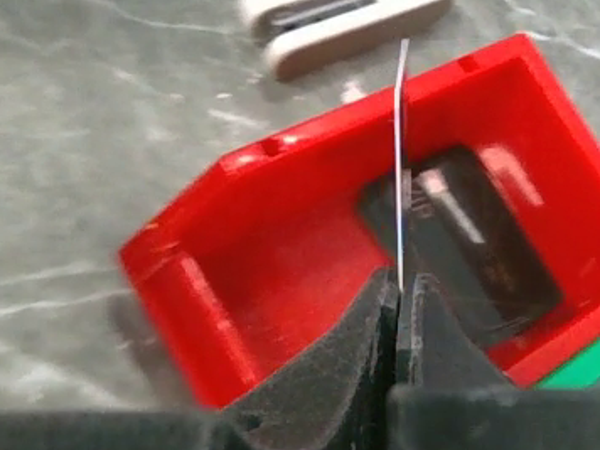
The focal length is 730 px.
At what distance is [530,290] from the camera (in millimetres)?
331

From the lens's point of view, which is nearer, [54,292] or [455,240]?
[54,292]

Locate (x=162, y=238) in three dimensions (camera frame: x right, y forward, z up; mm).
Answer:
(-47, 272, -5)

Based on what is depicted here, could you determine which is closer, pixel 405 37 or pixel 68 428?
pixel 68 428

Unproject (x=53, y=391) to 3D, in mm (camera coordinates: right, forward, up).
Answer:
(-90, 296, -62)

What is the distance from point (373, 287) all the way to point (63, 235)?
20.8cm

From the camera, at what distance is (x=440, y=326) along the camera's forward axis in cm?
11.1

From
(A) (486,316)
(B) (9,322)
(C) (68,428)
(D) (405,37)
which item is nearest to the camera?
(C) (68,428)

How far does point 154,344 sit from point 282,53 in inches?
5.35

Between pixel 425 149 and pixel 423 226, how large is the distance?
1.42 inches

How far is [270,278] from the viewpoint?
12.68 inches

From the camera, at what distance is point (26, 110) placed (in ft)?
1.081

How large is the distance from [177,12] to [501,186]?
6.86 inches

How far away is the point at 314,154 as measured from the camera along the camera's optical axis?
0.271 meters

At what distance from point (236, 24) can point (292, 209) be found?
0.103 meters

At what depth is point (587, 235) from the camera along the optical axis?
29.9cm

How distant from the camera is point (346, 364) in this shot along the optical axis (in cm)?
9.7

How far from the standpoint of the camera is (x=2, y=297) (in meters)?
0.304

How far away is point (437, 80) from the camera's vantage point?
27.9cm

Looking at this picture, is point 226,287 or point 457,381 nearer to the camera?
point 457,381

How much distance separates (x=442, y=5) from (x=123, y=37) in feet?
0.505

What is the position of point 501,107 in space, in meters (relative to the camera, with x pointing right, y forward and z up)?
(0.089, 0.312, 0.052)

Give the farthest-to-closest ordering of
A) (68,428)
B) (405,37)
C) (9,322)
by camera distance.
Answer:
(405,37)
(9,322)
(68,428)
